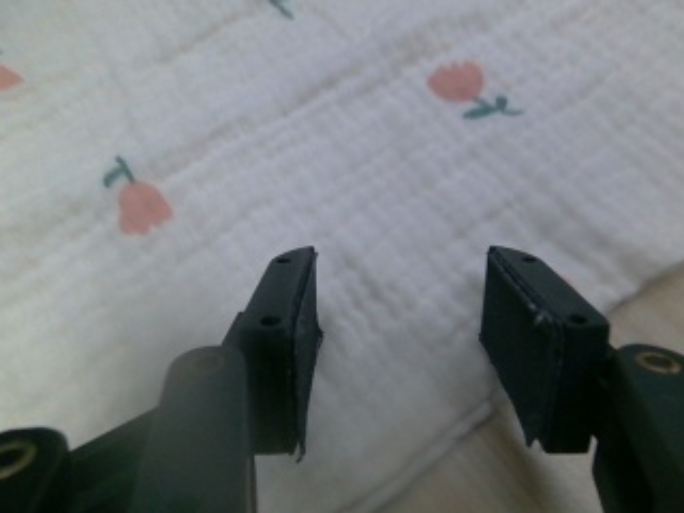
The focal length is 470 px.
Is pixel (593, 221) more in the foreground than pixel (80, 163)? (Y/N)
Y
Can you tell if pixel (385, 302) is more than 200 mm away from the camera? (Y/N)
N
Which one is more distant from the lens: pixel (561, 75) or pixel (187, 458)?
Pixel (561, 75)
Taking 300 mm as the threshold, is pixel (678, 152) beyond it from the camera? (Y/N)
N
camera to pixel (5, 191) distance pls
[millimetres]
142 mm
